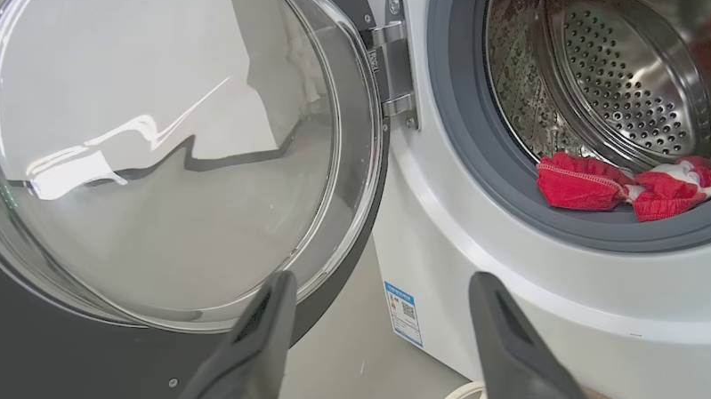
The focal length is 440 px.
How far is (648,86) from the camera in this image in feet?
2.120

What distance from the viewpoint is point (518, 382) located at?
73 mm

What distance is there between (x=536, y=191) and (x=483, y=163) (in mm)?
63

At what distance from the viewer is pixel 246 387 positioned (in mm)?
73

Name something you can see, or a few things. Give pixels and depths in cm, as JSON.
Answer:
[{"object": "blue label sticker", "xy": [404, 312], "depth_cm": 68.3}]

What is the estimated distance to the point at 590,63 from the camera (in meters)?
0.705

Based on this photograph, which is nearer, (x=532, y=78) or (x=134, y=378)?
(x=134, y=378)

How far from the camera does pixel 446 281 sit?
559 millimetres

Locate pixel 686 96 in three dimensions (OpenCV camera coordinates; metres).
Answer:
(0.463, -0.145, 0.607)

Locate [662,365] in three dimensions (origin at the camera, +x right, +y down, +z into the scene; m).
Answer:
(0.275, 0.148, 0.364)

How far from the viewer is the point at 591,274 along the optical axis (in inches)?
16.07

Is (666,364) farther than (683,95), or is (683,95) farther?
(683,95)

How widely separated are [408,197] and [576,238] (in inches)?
8.29

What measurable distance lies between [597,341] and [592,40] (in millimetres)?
494

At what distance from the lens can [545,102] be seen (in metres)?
0.734

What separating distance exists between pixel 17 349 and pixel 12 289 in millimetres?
42

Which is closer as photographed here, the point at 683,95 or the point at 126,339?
the point at 126,339

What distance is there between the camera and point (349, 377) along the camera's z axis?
708 mm
